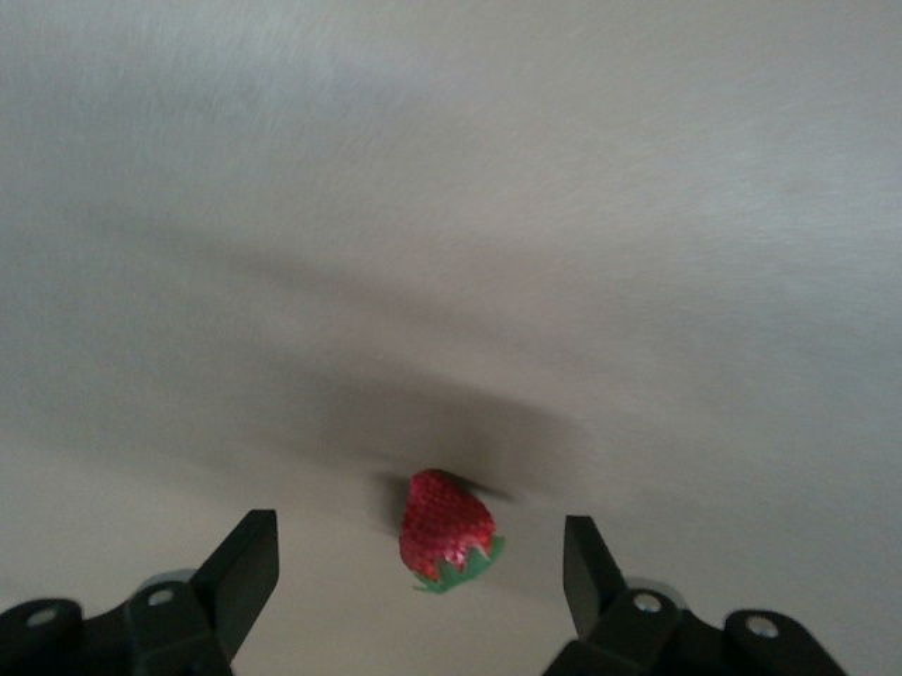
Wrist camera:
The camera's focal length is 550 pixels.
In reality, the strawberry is 30 millimetres wide.
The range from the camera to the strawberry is 168 millimetres.
